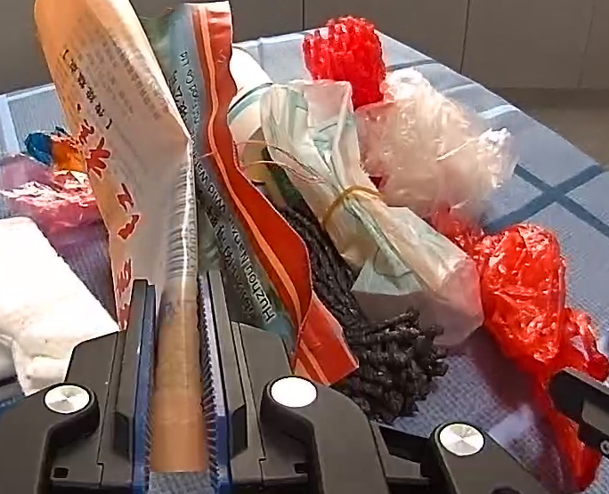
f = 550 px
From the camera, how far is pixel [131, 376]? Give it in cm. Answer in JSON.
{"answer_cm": 8.2}
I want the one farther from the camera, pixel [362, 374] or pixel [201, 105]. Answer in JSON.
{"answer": "pixel [362, 374]"}
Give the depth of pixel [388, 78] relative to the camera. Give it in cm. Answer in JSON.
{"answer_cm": 28.8}
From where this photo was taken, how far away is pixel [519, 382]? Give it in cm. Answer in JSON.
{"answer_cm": 24.4}
